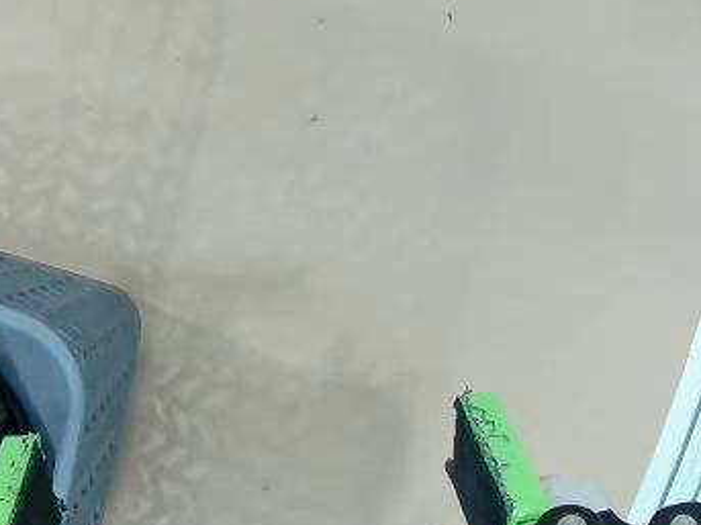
What depth does the camera see the spot at pixel [497, 23] at?
A: 31.7 centimetres B: 20.7 centimetres C: 13.5 centimetres
A
Check whether the distance from the camera to the spot at pixel [195, 152] is below 70 centimetres.
A: Yes B: No
A
Checking: how far is the spot at pixel [45, 270] from my camera right now?
A: 29.3 centimetres B: 14.3 centimetres C: 7.0 centimetres D: 60.1 centimetres
A
Distance of the spot at pixel [146, 444] relative to the spot at pixel [638, 383]?
A: 41.5 centimetres B: 72.9 centimetres C: 128.1 centimetres D: 23.6 centimetres
D
